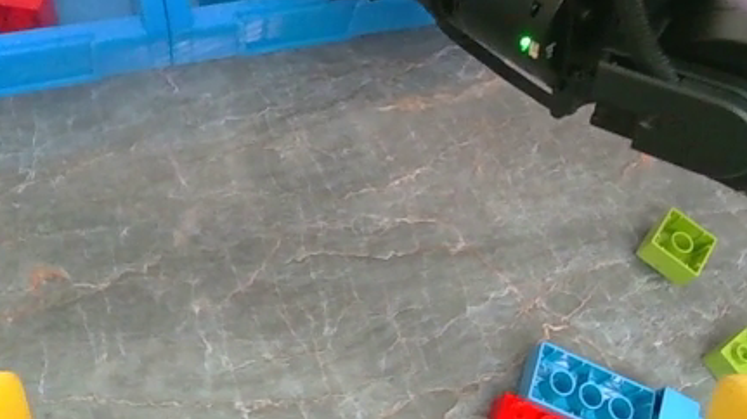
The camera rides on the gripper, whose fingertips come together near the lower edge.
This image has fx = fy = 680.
**How much left-right adjustment before the fingers are lined up with the blue brick at (567, 385)?**
right 10.3 centimeters

**how much further does the gripper need to advance to be level with the blue brick at (567, 385)**
approximately 19.3 centimeters

